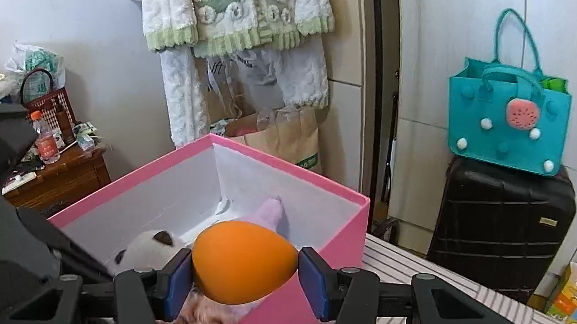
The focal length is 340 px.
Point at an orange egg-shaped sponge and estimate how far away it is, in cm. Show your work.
Location: (244, 259)
Endpoints: (244, 221), (244, 304)
Size in pixels = 304 - 221 = 83 px
Real size ≈ 3.5 cm
Distance = focal length × real size / size in pixels = 340 × 3.5 / 83 = 14.3 cm
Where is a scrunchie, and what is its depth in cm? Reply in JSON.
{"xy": [198, 320], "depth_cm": 21.5}
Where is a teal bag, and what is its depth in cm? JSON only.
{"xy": [509, 124], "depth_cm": 55.2}
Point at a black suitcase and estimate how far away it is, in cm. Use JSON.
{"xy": [500, 223], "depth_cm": 63.0}
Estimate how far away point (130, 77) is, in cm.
137.7
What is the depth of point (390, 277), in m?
0.318
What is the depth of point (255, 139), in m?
1.071
